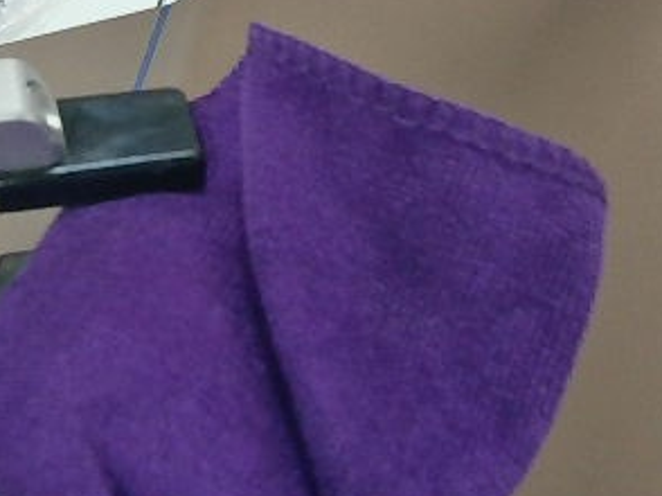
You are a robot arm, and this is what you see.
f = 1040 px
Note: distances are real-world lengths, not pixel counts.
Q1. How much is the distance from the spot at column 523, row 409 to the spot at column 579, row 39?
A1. 45.1 cm

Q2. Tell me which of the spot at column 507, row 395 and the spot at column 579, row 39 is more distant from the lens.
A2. That would be the spot at column 579, row 39.

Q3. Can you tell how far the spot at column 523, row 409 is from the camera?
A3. Approximately 19.5 cm.

